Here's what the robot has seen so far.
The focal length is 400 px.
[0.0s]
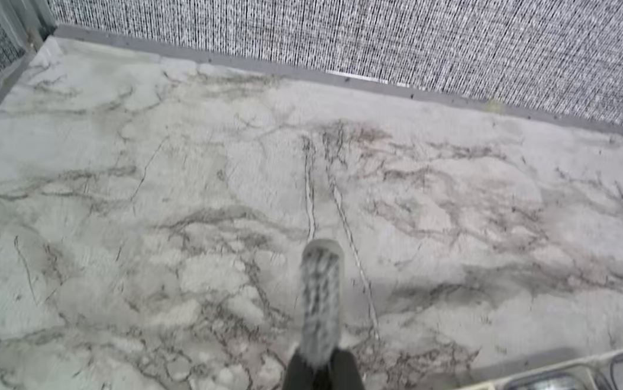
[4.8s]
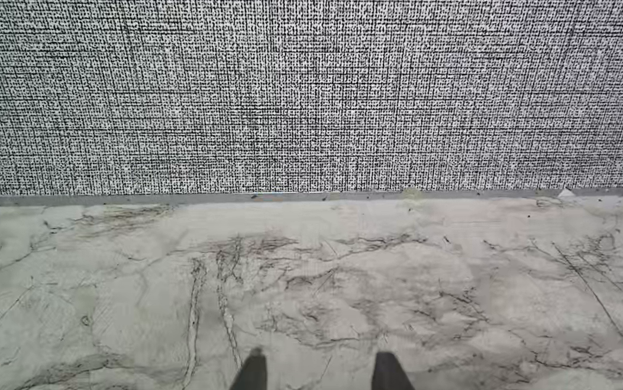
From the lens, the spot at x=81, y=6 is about 399 mm away.
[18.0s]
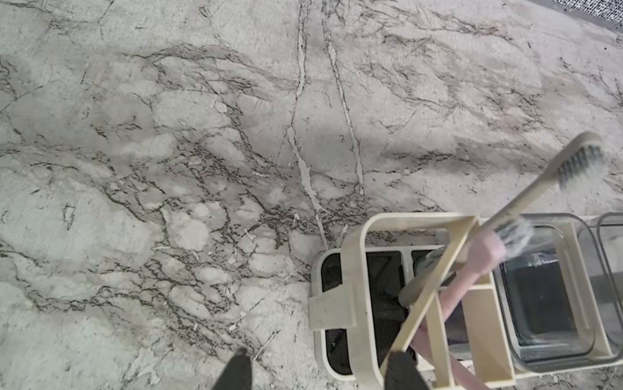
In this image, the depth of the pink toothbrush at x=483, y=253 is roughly 133 mm.
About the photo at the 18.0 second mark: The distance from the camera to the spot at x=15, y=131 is 281 mm.
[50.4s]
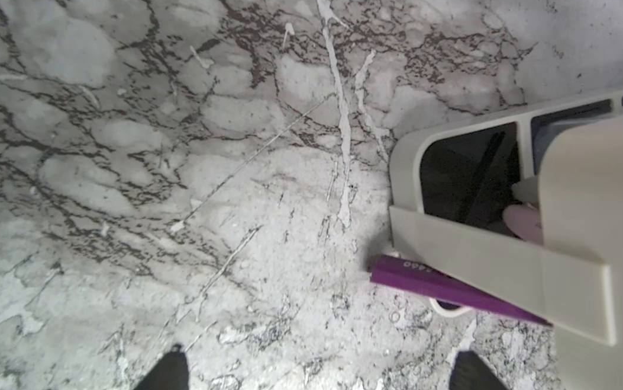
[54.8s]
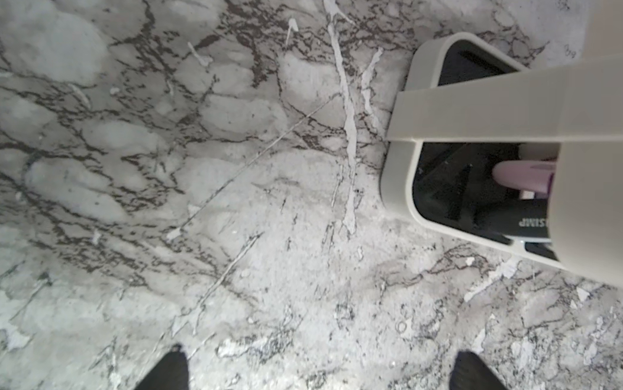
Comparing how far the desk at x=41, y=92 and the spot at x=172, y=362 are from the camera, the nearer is the spot at x=172, y=362.
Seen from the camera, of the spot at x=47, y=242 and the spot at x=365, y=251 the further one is the spot at x=365, y=251.
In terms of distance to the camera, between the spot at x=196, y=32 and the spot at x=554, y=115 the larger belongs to the spot at x=196, y=32.
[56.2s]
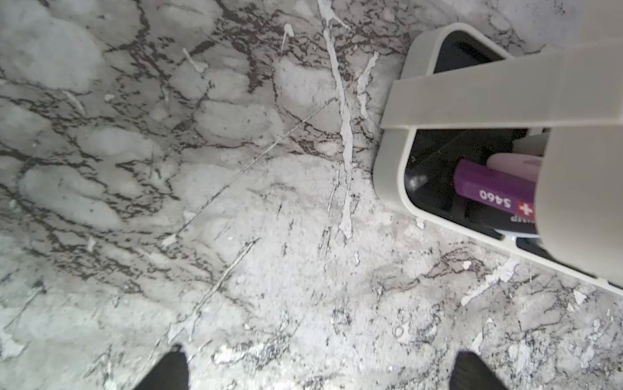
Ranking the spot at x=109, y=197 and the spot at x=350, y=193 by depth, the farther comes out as the spot at x=350, y=193.
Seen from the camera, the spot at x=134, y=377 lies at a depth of 144 mm.
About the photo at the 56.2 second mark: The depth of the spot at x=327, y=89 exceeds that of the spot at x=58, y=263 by 30 mm.
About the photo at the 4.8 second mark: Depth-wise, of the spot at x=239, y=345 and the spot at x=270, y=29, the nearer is the spot at x=239, y=345.
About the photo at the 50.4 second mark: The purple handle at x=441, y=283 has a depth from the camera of 164 mm.
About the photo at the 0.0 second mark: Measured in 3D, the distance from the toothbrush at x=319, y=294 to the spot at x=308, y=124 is 380 mm.
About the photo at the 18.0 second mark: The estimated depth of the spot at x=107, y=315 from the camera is 264 mm.
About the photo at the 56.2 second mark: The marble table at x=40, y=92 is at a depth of 120 mm.
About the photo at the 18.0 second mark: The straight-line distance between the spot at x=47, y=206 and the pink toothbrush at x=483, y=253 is 274 mm.
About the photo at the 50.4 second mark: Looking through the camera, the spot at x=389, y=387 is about 200 mm away.
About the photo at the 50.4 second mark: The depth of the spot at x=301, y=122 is 165 mm.
